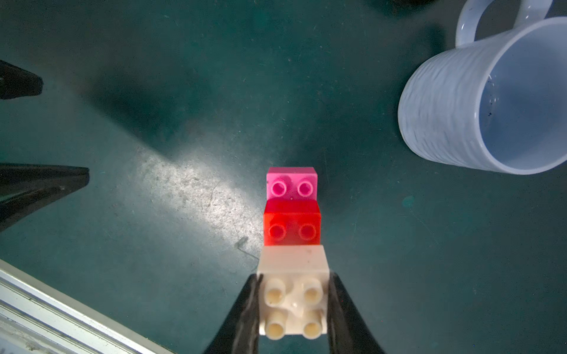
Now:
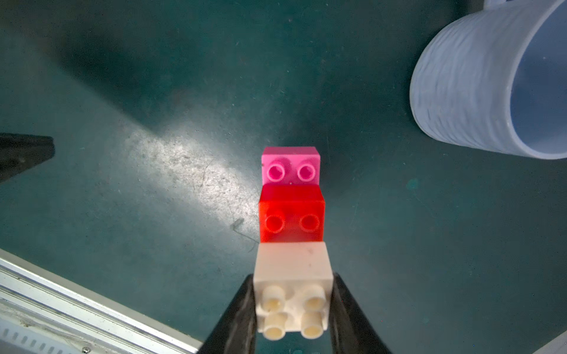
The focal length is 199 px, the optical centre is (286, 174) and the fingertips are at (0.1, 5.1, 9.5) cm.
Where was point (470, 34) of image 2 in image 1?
[444, 69]
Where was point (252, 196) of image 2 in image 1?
[256, 215]
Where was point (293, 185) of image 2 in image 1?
[293, 200]
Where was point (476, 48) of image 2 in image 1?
[448, 80]
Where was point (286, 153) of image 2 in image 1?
[287, 172]
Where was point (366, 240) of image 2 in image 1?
[366, 257]
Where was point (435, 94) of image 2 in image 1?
[419, 119]
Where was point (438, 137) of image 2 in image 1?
[427, 157]
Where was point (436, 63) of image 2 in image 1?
[418, 93]
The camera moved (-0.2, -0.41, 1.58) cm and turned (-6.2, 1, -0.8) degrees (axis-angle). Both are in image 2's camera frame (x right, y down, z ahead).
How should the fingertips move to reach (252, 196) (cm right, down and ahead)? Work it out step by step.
In image 1: (256, 215)
Lens distortion: small
Without the rotation = (256, 215) rotated by (6.2, -1, 0.8) degrees = (253, 193)
Parallax in y = 193 − 196 = -3 px, too small to triangulate
Depth ≈ 22.2 cm
Right of the camera ≈ -3.8 cm
Down from the camera ≈ 2.3 cm
Offset = (right, down, depth) − fingertips = (-3.8, 2.3, 22.2) − (0.1, 5.1, 9.5) = (-3.9, -2.8, 12.7) cm
Between the fingers? no
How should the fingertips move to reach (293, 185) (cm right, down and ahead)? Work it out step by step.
In image 1: (293, 200)
Lens distortion: small
Without the rotation = (293, 200) rotated by (6.2, -1, 0.8) degrees = (289, 178)
Parallax in y = 178 − 185 = -7 px, too small to triangulate
Depth ≈ 11.2 cm
Right of the camera = (x − centre x) × depth / focal length = (293 − 286) × 11.2 / 199 = 0.4 cm
Down from the camera = (y − centre y) × depth / focal length = (185 − 174) × 11.2 / 199 = 0.6 cm
Offset = (right, down, depth) − fingertips = (0.4, 0.6, 11.2) − (0.1, 5.1, 9.5) = (0.3, -4.5, 1.7) cm
Between the fingers? no
